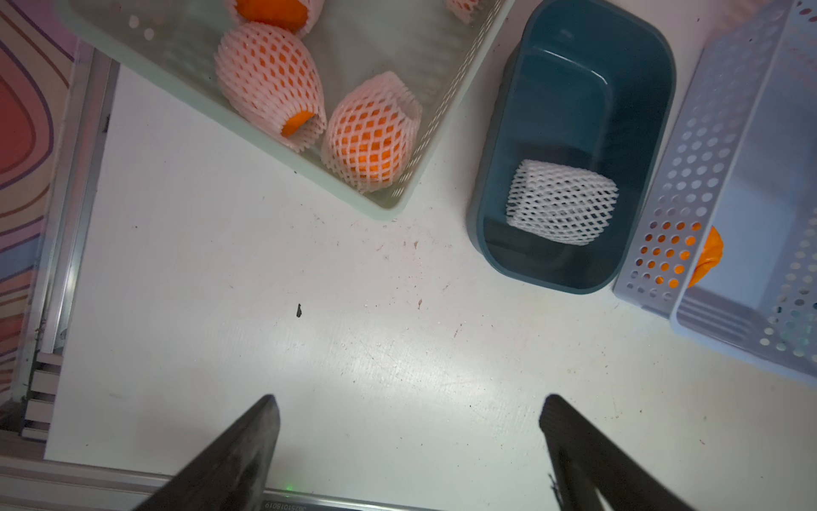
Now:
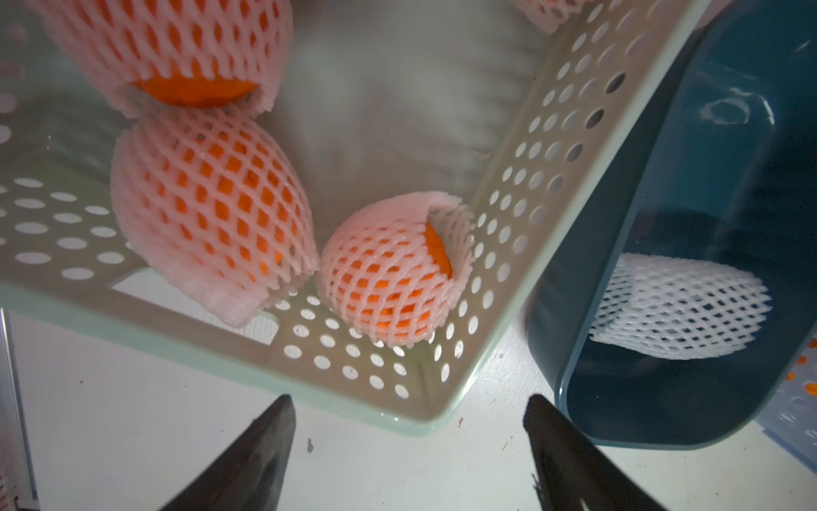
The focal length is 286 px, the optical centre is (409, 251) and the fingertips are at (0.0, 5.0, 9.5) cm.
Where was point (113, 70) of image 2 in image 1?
out of view
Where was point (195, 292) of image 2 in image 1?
[262, 113]
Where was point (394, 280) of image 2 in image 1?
[376, 120]
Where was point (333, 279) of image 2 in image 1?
[334, 132]
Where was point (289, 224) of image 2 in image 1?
[312, 91]
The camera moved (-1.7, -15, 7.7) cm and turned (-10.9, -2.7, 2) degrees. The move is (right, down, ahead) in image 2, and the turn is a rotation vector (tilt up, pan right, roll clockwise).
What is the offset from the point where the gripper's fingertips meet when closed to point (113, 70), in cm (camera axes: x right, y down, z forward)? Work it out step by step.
In image 1: out of view, so can't triangulate
Depth by eye ≈ 9.4 cm
Right of the camera ≈ -9.8 cm
Down from the camera ≈ -5.6 cm
From the fingertips = (right, down, depth) - fingertips = (-9.8, -5.6, 9.4) - (0.0, 5.0, 9.5) = (-9.8, -10.6, -0.1) cm
Would closing now pinch that exact spot? no
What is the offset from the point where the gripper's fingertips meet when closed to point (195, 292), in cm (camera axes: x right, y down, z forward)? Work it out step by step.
In image 1: (262, 113)
Lens distortion: small, but non-square pixels can throw off triangulation
Depth by eye ≈ 11.2 cm
Right of the camera = (x - centre x) × depth / focal length = (195 - 409) × 11.2 / 286 = -8.4 cm
Down from the camera = (y - centre y) × depth / focal length = (292 - 251) × 11.2 / 286 = 1.6 cm
From the fingertips = (right, down, depth) - fingertips = (-8.4, 1.6, 11.2) - (0.0, 5.0, 9.5) = (-8.4, -3.4, 1.7) cm
Would closing now pinch that exact spot? no
